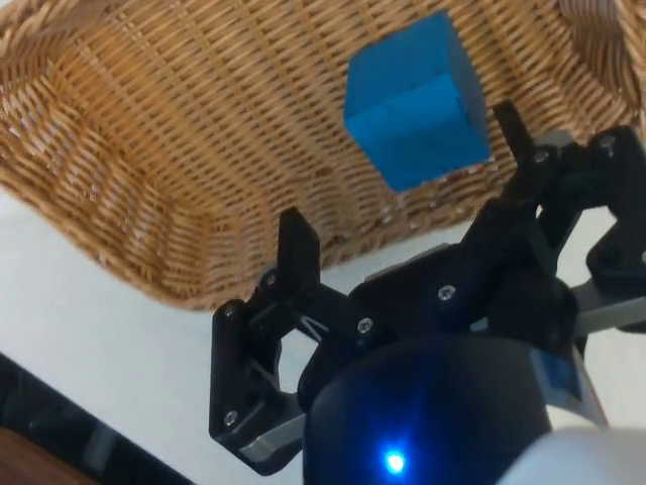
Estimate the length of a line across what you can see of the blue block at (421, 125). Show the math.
Physical size: about 6.8 cm
Edge pixels: (384, 39), (443, 174)
Apparent size = sqrt((443 - 384)^2 + (174 - 39)^2) = 147 px
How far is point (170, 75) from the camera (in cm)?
31.5
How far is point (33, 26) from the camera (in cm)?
26.0
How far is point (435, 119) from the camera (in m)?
0.256
